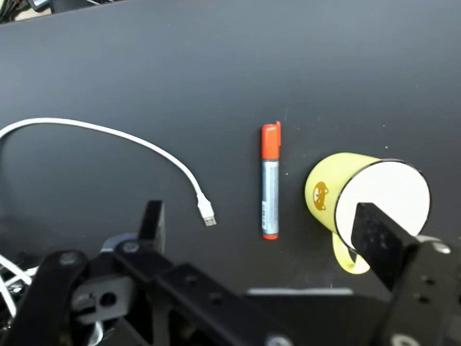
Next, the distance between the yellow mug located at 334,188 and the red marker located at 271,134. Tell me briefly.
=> Around 8.5 cm, point to point.
